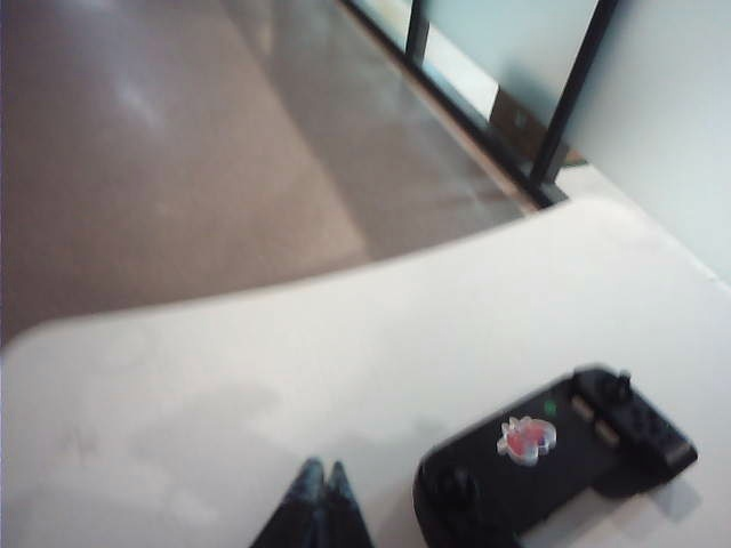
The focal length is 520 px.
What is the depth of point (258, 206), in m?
1.674
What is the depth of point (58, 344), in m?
0.450
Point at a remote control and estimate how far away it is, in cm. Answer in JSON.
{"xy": [587, 430], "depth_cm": 41.4}
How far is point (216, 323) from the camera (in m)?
0.486
